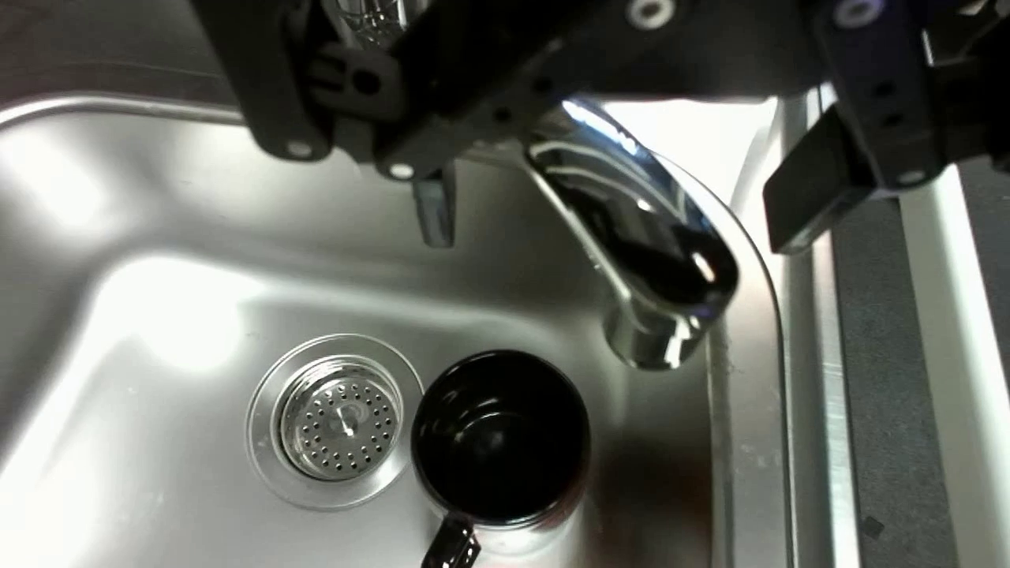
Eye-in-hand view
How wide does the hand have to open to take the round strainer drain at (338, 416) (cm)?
Looks like 7.2 cm.
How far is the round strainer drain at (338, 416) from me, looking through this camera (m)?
About 0.370 m from the camera.
